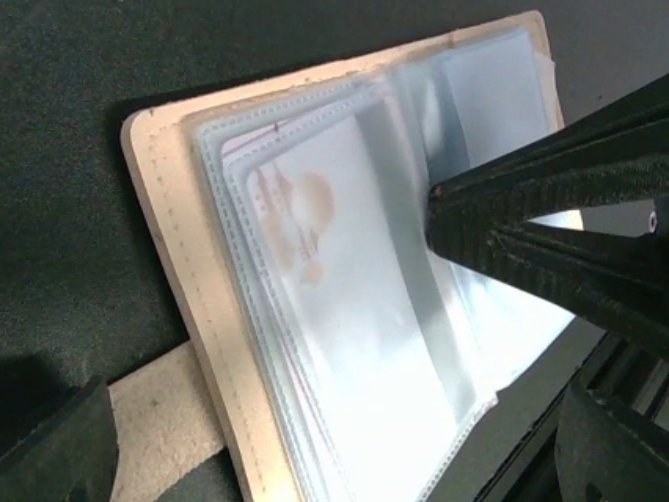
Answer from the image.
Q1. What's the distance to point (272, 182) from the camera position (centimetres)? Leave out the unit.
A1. 12.0

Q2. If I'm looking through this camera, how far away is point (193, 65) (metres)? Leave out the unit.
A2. 0.113

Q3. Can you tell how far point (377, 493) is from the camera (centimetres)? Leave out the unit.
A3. 14.2

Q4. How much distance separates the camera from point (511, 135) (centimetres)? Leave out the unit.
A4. 18.9

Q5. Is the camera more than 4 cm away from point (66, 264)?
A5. yes

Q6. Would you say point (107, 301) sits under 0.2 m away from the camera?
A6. yes

